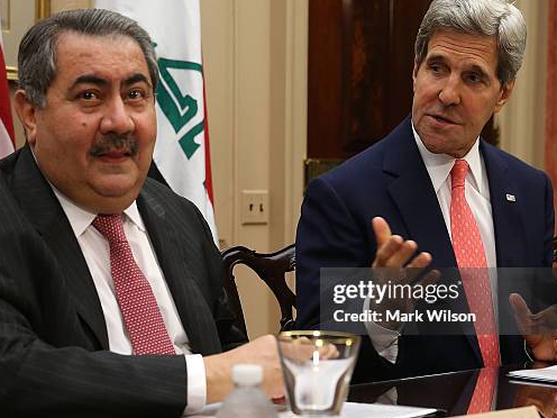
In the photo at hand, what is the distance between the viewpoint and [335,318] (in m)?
2.22

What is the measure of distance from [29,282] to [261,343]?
0.42 metres

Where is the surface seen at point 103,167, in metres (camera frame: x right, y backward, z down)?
(-0.33, -1.84, -0.08)

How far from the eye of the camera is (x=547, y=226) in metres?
2.71

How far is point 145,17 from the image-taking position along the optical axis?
11.2ft

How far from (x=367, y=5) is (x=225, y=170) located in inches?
47.0

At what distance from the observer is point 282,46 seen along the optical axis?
14.0ft

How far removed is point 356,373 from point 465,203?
54 centimetres

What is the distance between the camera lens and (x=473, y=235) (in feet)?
8.11

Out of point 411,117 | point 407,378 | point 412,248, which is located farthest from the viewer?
point 411,117

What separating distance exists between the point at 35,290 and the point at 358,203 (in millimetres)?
974

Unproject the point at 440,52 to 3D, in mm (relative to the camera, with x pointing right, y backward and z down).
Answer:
(409, -2502, -395)

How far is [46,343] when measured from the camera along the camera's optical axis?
1.66 metres

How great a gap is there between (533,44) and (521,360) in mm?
2967

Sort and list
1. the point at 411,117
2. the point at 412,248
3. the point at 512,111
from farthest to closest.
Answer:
the point at 512,111 → the point at 411,117 → the point at 412,248

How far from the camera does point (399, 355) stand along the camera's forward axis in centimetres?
232

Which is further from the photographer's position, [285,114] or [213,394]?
[285,114]

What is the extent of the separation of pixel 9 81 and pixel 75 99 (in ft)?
5.41

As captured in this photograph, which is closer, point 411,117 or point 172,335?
point 172,335

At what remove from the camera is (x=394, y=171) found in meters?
2.51

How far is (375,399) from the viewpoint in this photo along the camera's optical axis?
1737 millimetres

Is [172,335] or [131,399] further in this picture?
[172,335]

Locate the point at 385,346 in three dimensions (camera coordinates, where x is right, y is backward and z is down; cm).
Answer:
(24, -225, 31)
